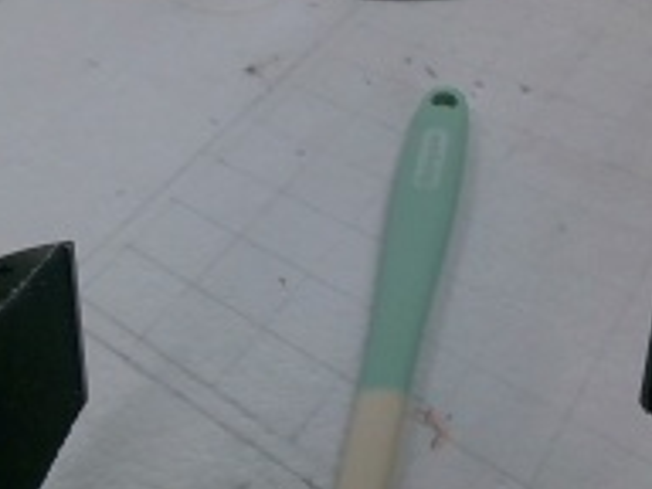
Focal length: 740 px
Seen from the camera, of point 263,252 and point 334,429 the further one is point 263,252.
For point 453,358 versus point 117,157, the deeper object is point 117,157.
Along the camera's viewing axis, point 524,191 is 21.1 centimetres out.
The estimated depth of point 578,477 from the camera is 15.9 centimetres.
The camera is separated from point 619,399 by 17.0 centimetres.
